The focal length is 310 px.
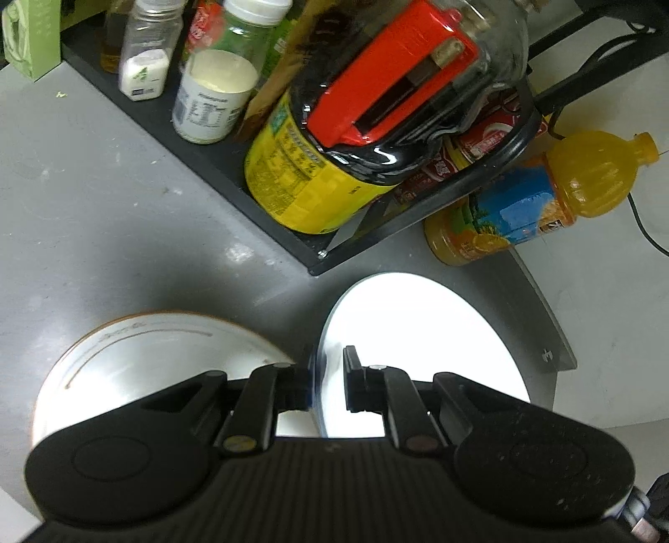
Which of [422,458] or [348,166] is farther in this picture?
[348,166]

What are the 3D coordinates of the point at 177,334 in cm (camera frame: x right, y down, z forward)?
(-9.3, 3.3, 15.9)

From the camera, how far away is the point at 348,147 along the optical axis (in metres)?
0.160

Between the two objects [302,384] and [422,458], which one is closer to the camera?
[422,458]

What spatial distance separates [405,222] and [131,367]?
0.173m

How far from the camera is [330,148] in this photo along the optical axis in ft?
0.521

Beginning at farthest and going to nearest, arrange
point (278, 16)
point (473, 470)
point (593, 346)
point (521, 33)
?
point (593, 346) → point (278, 16) → point (521, 33) → point (473, 470)

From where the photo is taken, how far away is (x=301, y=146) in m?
0.161

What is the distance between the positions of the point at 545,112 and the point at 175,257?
0.235 meters

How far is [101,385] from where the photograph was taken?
12.8 cm

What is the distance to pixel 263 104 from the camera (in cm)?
20.2

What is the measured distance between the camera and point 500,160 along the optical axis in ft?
0.402

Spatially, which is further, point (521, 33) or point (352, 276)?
point (352, 276)

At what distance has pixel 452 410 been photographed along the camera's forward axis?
76mm

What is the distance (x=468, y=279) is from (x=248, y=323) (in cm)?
27.8

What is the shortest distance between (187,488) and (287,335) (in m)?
0.184

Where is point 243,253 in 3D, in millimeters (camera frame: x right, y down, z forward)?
(-72, -16, 222)

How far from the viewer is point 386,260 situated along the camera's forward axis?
30.2cm

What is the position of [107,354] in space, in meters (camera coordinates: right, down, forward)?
(-0.127, 0.042, 0.132)

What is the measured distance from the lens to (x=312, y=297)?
246 millimetres

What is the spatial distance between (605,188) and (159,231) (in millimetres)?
349

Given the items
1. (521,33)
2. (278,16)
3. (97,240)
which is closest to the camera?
(521,33)
